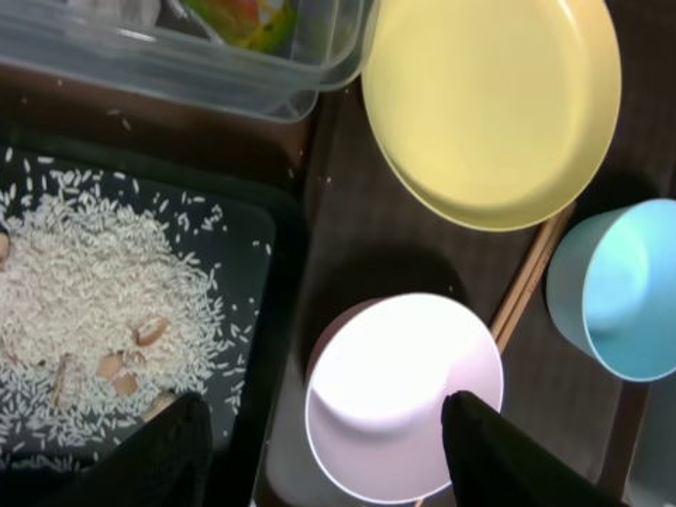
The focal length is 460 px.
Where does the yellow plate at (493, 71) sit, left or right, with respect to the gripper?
right
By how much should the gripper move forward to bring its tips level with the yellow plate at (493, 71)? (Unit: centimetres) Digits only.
25.0
